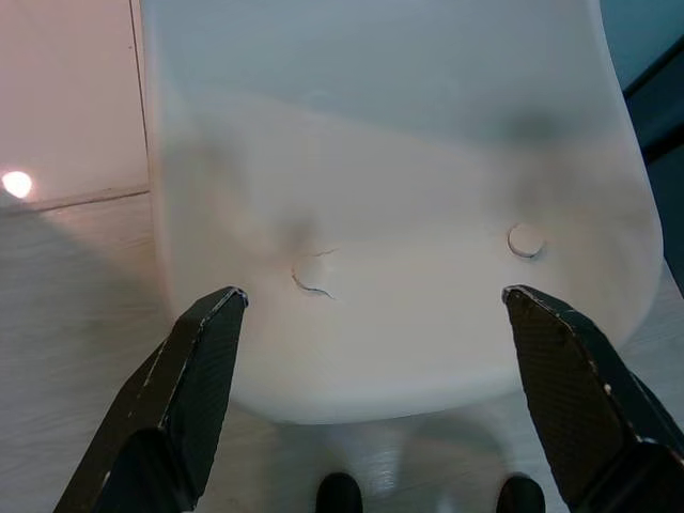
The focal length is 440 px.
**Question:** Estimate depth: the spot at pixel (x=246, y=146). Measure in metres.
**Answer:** 0.374 metres

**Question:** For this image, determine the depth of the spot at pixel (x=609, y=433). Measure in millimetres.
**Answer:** 70 millimetres

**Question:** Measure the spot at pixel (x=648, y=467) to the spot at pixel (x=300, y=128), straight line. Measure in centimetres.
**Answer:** 36.0 centimetres

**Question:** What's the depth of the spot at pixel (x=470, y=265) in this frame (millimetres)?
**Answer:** 363 millimetres

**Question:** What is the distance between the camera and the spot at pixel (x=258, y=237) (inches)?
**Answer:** 14.2 inches

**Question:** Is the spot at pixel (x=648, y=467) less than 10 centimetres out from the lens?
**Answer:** Yep

